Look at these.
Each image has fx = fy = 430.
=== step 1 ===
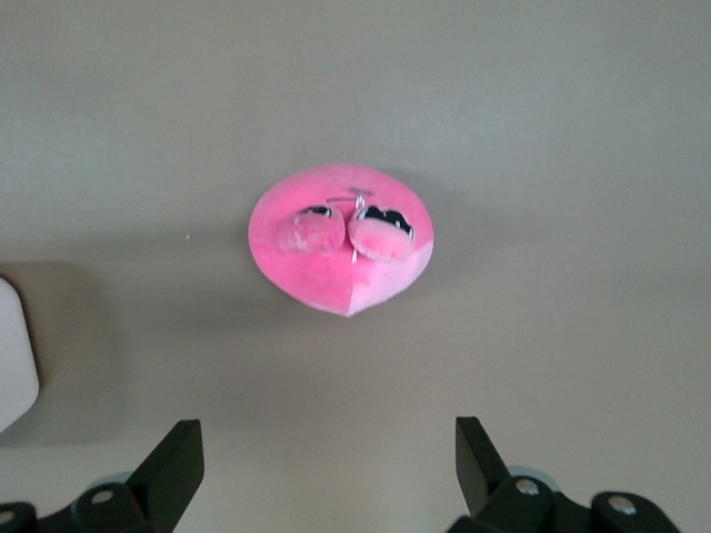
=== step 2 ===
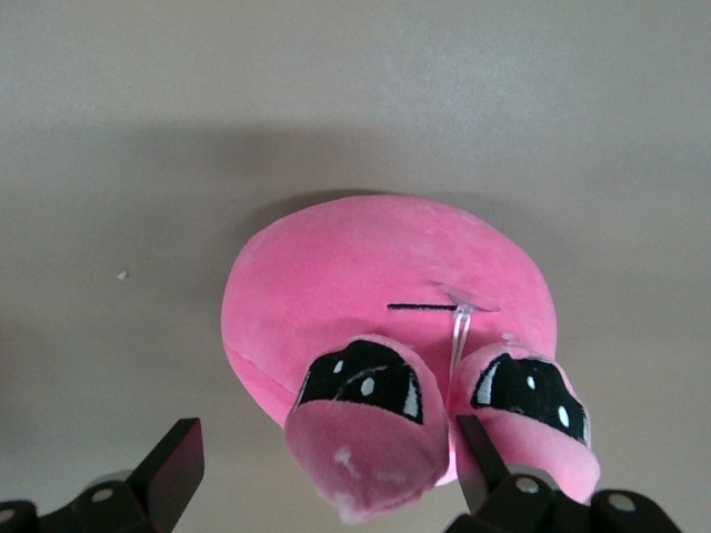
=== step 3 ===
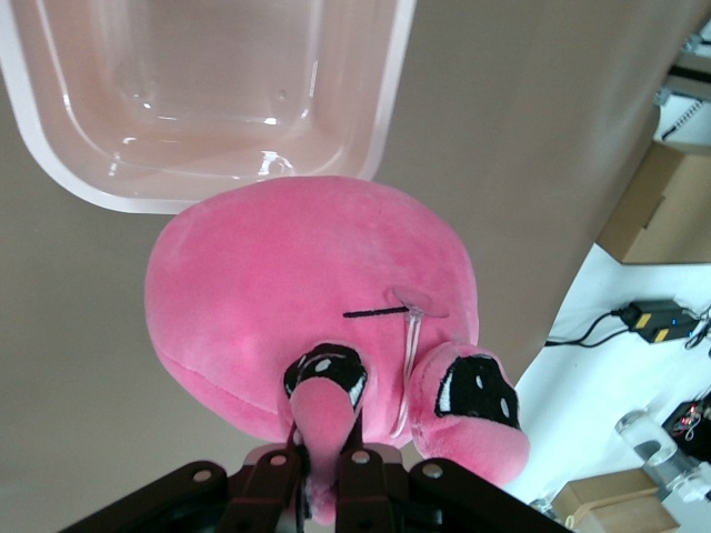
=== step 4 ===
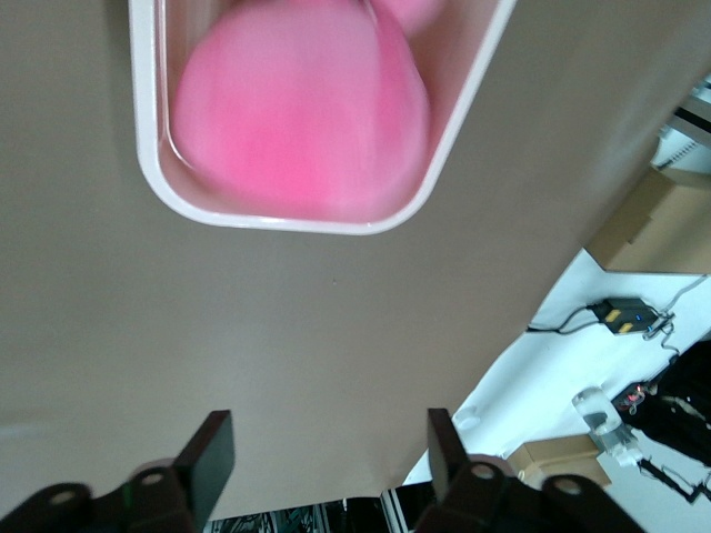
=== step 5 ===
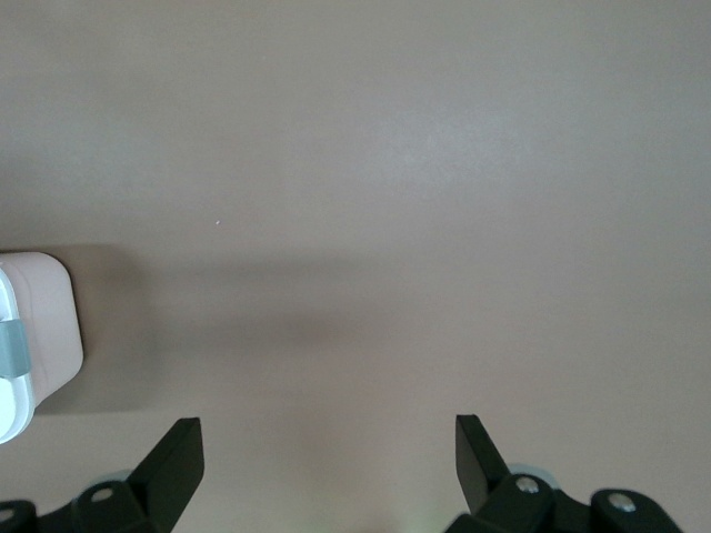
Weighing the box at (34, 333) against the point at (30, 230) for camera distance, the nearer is the box at (34, 333).
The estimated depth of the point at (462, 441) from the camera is 6.2 inches.
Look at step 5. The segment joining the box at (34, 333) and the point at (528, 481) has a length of 23.9 inches.
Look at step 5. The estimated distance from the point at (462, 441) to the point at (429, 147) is 18.6 inches.
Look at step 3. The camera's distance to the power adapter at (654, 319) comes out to 33.6 inches.
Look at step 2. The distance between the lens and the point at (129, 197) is 11.5 inches.
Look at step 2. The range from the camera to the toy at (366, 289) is 7.1 inches.
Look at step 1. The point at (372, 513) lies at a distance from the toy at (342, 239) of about 18.1 inches.
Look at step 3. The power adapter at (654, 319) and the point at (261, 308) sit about 36.4 inches from each other.
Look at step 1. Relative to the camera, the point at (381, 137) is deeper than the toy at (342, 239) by 6.1 inches.
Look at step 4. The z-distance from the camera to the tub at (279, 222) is 14.0 inches.
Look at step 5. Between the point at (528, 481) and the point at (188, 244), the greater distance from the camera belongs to the point at (188, 244).
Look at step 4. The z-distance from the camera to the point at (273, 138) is 13.2 inches.
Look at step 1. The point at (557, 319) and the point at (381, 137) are 12.4 inches apart.
